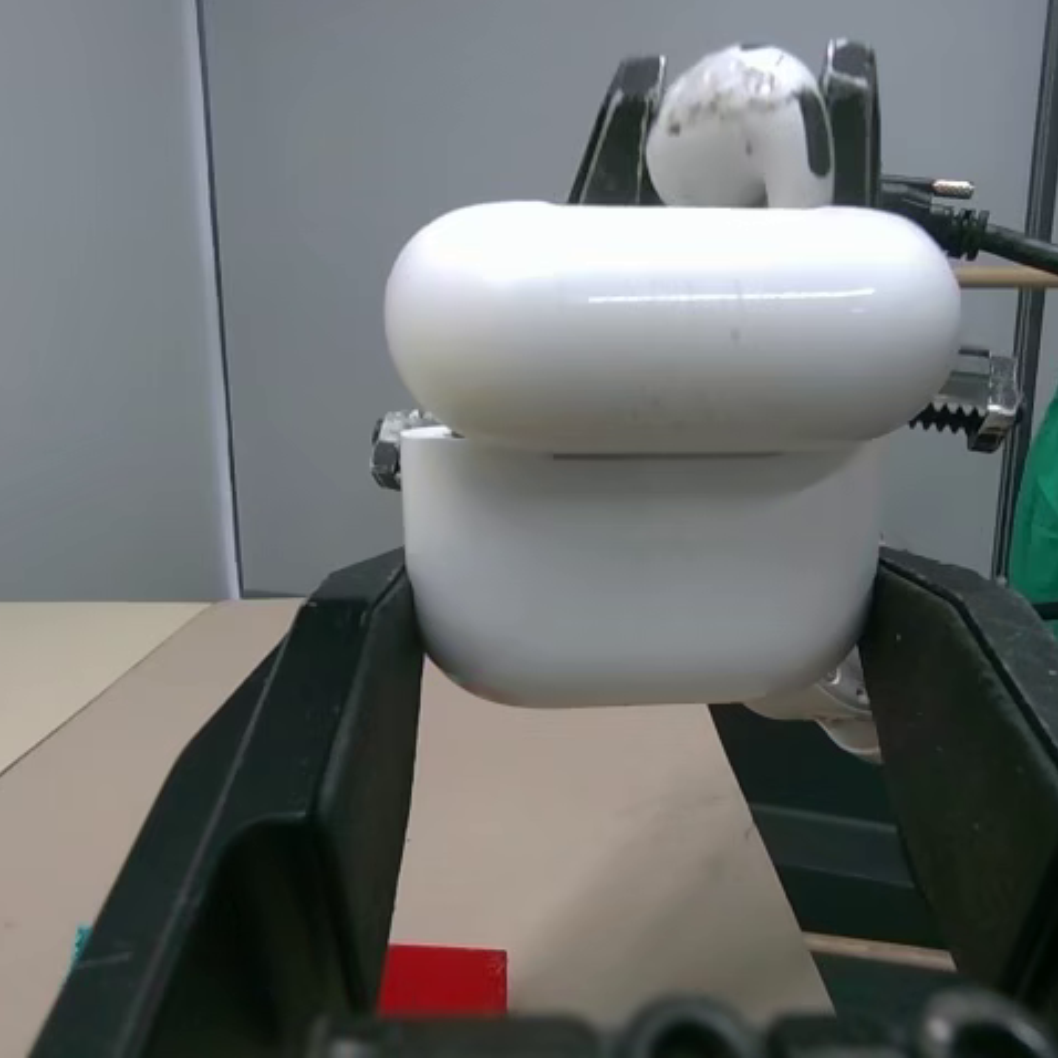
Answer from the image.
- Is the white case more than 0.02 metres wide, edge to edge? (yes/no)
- yes
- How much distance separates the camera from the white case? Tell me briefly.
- The white case sits 0.080 metres from the camera.
